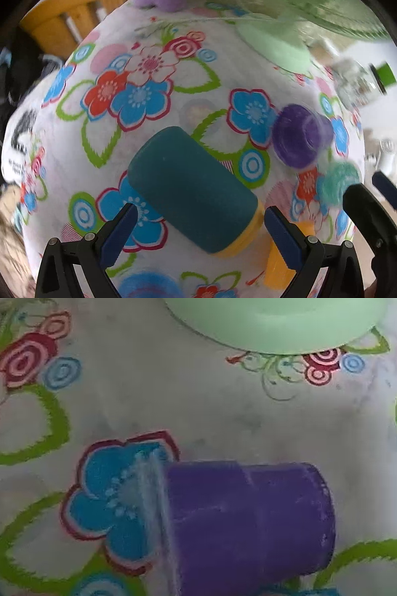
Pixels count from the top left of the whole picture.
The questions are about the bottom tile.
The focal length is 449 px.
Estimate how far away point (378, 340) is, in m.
0.284
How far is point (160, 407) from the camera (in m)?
0.273
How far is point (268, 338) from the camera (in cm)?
28.0
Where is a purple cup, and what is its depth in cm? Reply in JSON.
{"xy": [245, 530], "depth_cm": 17.7}
